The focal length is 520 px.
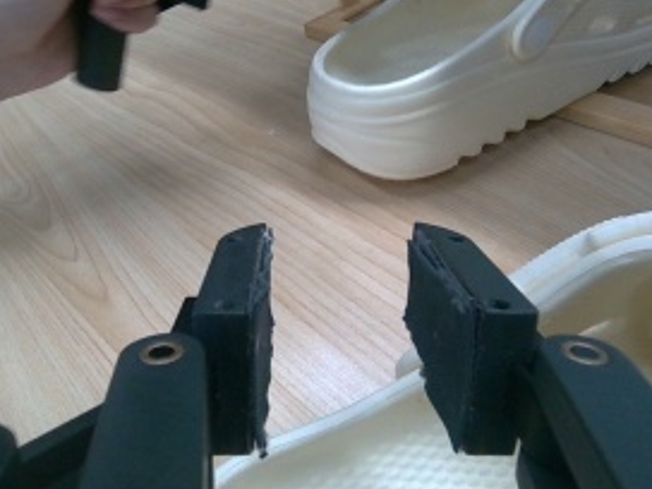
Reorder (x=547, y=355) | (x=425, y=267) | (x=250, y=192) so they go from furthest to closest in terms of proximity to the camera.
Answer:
(x=250, y=192) > (x=425, y=267) > (x=547, y=355)

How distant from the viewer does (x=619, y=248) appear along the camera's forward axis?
115 mm

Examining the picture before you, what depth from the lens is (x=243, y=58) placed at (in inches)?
16.02

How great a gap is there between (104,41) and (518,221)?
213 mm

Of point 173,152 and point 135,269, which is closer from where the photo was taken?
point 135,269

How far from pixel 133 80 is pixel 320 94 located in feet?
0.733

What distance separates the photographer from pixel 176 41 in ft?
1.480

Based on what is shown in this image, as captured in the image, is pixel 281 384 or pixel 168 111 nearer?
pixel 281 384

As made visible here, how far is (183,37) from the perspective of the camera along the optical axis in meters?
0.454

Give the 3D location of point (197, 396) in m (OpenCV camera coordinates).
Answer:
(-0.015, 0.018, 0.062)

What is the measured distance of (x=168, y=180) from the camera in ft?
1.020

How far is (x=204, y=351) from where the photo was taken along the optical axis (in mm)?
71

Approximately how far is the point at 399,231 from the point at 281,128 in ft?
0.396

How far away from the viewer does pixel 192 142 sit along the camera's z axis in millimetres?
336

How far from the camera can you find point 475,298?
0.258 ft

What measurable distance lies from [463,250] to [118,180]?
0.902 ft

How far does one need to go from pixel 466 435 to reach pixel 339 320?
0.146 metres

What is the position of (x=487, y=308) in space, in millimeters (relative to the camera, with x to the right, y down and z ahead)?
(23, 9, 76)

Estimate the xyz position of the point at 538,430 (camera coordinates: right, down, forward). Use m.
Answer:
(0.028, 0.025, 0.071)

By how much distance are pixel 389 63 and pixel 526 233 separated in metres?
0.121

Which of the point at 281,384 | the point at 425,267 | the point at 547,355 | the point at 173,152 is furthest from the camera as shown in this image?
the point at 173,152

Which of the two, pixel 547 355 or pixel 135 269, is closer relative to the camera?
pixel 547 355

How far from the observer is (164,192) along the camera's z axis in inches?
11.93
